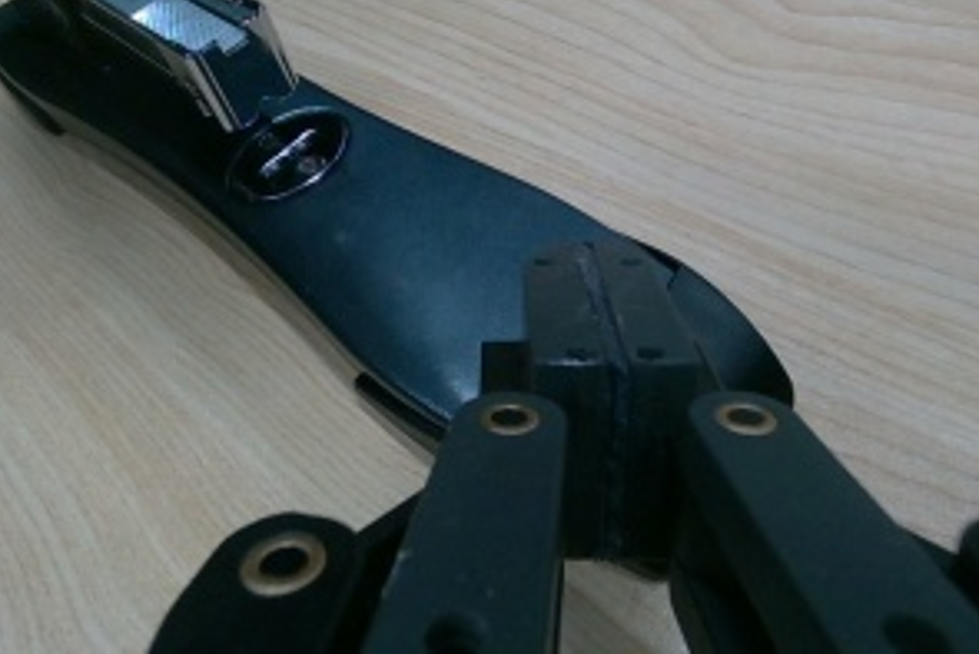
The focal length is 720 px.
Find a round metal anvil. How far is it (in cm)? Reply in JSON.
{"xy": [287, 154], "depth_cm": 14.9}
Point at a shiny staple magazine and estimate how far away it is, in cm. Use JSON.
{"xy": [174, 34], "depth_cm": 13.6}
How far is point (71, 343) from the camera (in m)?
0.151
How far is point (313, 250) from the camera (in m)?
0.138
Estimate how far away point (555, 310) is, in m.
0.086
